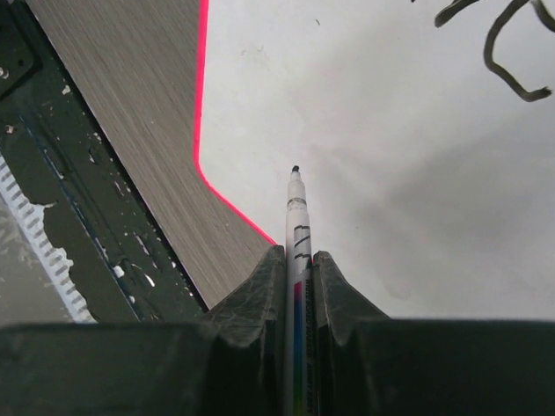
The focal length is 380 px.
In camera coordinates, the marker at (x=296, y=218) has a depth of 0.15 m.
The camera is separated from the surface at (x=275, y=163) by 0.24 m.
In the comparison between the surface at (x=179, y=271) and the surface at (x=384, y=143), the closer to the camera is the surface at (x=384, y=143).
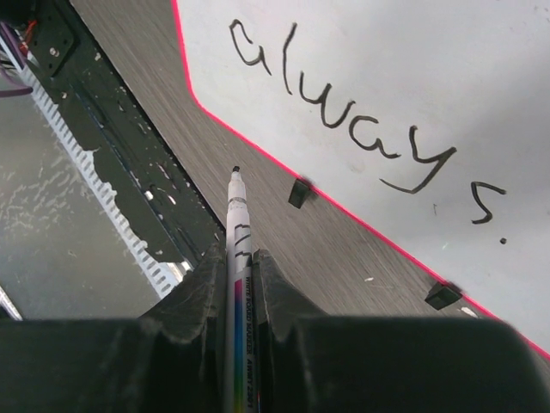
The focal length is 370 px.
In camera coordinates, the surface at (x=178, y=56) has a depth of 0.39 m.
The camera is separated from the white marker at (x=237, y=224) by 0.15 m.
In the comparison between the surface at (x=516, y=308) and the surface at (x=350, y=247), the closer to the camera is the surface at (x=516, y=308).
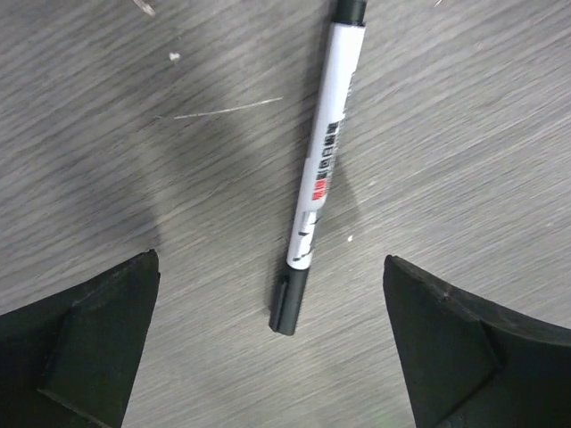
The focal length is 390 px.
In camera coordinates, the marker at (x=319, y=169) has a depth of 0.14 m.
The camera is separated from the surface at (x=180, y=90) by 0.12 m.
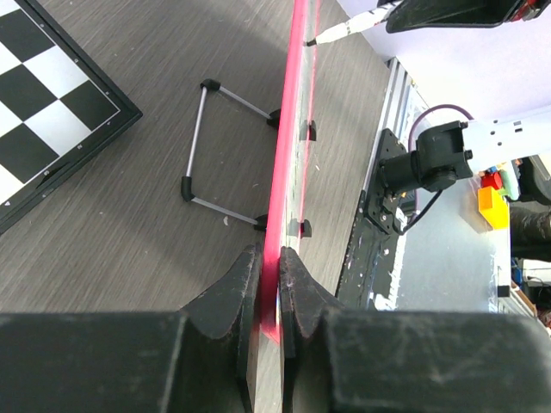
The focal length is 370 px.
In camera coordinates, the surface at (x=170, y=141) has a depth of 0.39 m.
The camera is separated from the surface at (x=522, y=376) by 0.03 m.
